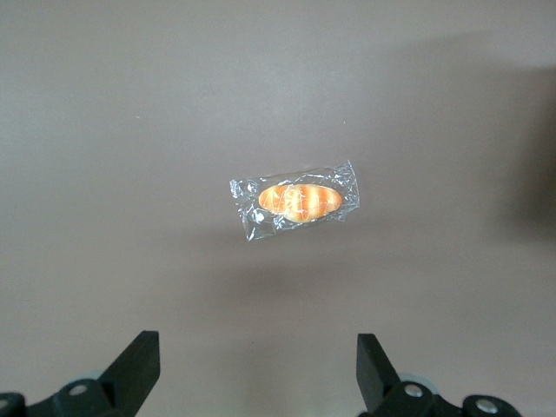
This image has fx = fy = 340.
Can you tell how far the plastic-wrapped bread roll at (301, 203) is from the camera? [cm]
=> 53.6 centimetres
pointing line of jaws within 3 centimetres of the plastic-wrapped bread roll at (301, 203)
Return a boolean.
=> false
